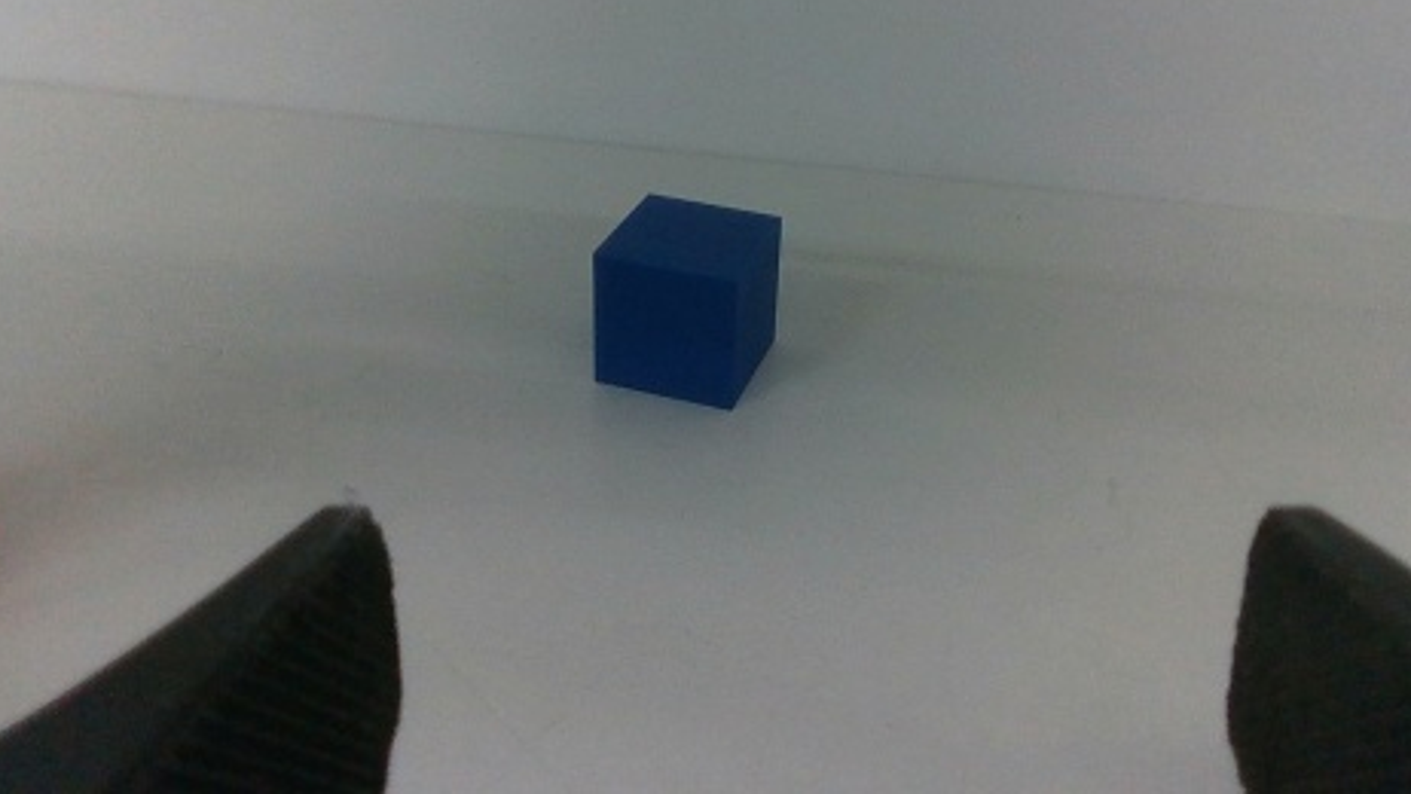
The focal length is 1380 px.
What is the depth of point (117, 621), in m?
0.363
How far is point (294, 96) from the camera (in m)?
0.677
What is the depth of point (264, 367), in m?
0.476
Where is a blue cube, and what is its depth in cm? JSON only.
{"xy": [685, 300], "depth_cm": 44.7}
